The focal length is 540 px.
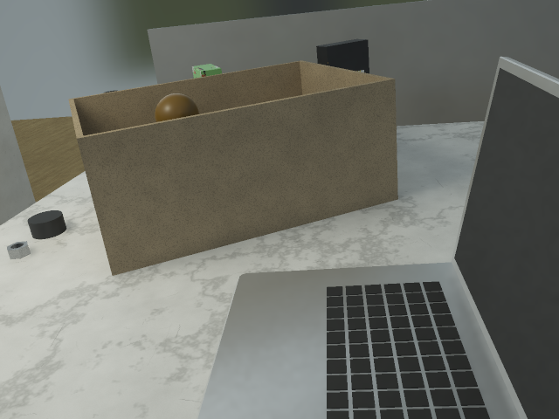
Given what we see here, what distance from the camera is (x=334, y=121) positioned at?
2.265ft

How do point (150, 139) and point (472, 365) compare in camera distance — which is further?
point (150, 139)

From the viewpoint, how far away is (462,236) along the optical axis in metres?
0.54

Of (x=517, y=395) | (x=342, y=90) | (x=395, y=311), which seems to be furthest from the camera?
(x=342, y=90)

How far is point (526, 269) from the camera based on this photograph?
14.96 inches

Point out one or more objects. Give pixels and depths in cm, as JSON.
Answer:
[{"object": "cap", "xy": [47, 224], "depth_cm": 76.7}, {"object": "nut", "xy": [18, 250], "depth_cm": 71.6}]

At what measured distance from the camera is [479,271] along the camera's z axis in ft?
1.56

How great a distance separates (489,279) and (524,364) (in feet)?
0.31

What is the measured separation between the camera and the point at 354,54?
3.399 feet

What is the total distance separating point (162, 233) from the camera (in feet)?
2.14

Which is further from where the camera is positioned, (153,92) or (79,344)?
(153,92)

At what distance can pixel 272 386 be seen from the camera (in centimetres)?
42.1

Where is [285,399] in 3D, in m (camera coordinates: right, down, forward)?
(0.004, 0.143, 0.406)

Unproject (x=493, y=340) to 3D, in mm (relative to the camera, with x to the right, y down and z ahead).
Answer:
(169, 103, 426)

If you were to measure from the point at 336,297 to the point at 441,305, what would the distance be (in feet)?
0.32

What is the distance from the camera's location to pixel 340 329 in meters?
0.48

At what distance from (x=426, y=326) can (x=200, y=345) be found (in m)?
0.20

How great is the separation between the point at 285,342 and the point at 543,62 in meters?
1.07
